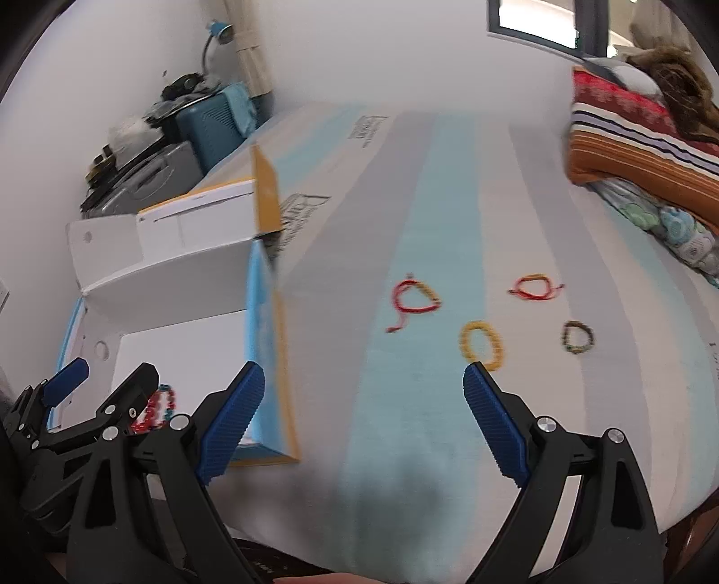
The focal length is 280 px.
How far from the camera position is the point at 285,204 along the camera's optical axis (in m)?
0.58

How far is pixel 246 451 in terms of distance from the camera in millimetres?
180

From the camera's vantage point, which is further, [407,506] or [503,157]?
[503,157]

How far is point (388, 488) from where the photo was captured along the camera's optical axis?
0.756ft

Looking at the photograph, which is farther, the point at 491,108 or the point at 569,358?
the point at 491,108

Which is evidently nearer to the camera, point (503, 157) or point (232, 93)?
point (503, 157)

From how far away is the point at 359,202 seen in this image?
56.9cm

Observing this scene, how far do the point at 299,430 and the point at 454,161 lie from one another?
74.8cm

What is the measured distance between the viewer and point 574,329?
32.5 cm

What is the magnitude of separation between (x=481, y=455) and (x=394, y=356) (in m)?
0.16

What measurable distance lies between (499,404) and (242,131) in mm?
1266

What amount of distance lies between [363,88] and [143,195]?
950 mm

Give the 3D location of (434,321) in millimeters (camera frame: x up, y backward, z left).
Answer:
(-37, -357, -88)

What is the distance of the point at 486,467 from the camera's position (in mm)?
233

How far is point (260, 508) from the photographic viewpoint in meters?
0.21

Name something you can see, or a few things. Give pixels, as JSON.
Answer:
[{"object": "red cord bracelet", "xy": [415, 298]}, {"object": "dark bead bracelet", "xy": [577, 337]}, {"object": "yellow bead bracelet", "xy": [481, 346]}]

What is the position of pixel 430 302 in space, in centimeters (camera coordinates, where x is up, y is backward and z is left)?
(-1.3, -37.7, -8.7)

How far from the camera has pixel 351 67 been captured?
2.894 ft
